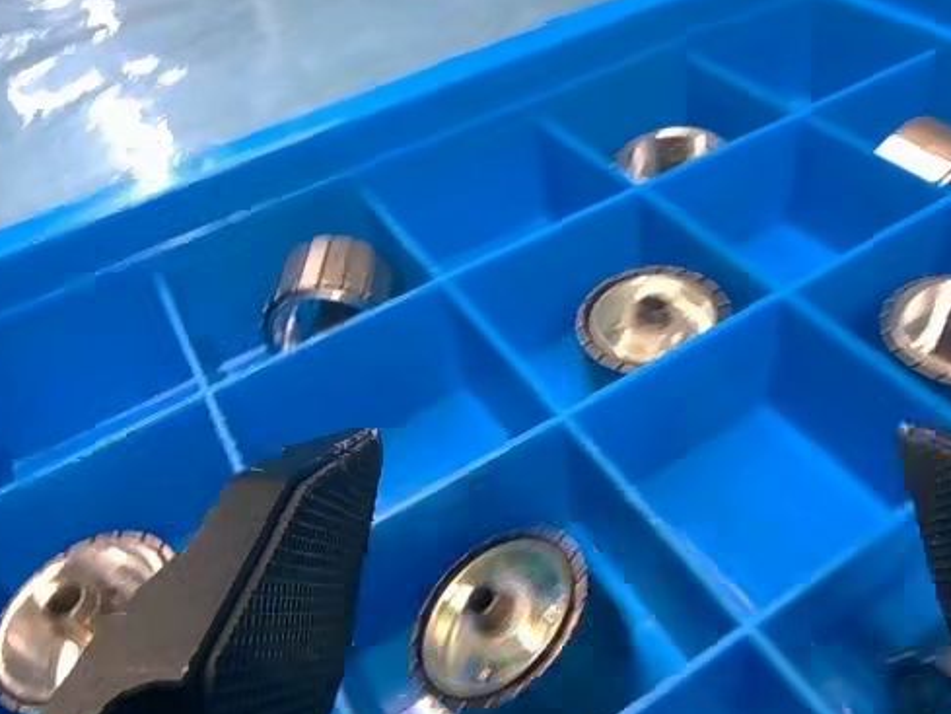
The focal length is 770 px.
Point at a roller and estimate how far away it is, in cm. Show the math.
Location: (500, 613)
Edges: (430, 688), (570, 547)
Size in the image = sqrt((570 - 430)^2 + (688 - 547)^2) = 199 px
Physical size: about 3.4 cm
Depth = focal length * physical size / size in the image = 770 * 3.4 / 199 = 13.2 cm
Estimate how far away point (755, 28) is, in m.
0.24
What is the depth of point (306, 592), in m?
0.07
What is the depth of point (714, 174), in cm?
20.3
